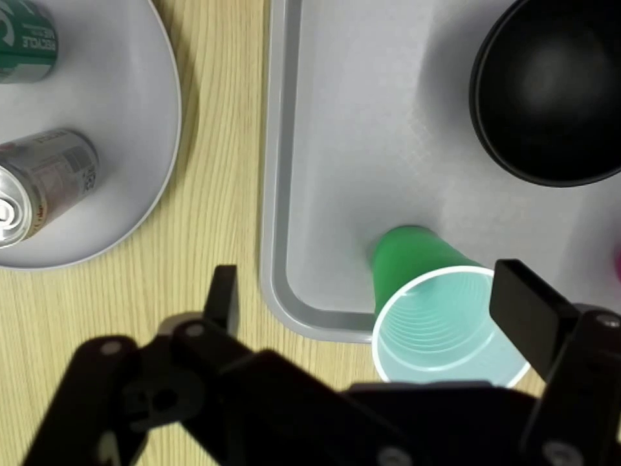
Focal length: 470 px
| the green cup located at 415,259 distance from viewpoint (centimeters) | 29.3 |
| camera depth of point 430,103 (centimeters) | 34.4 |
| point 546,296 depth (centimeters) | 13.5 |
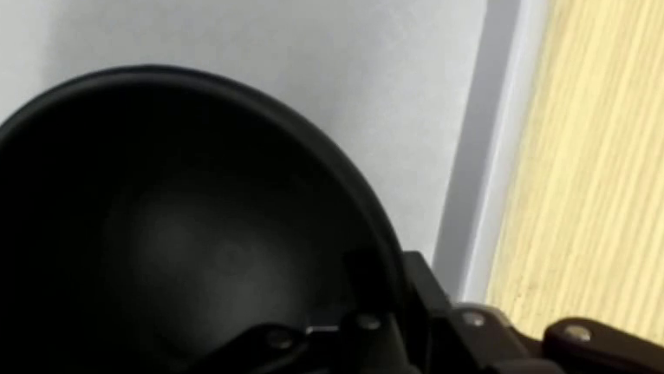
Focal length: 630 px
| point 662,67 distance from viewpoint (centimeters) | 28.2 |
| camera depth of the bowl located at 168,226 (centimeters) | 20.3 |
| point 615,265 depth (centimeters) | 29.0 |
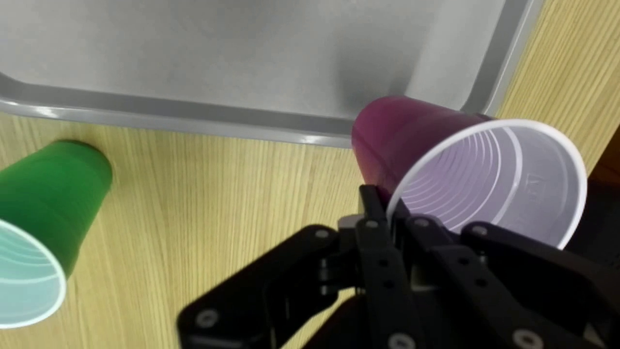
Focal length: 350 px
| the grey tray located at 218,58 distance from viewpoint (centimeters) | 26.3 |
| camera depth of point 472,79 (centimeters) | 29.0 |
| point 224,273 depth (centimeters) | 37.4 |
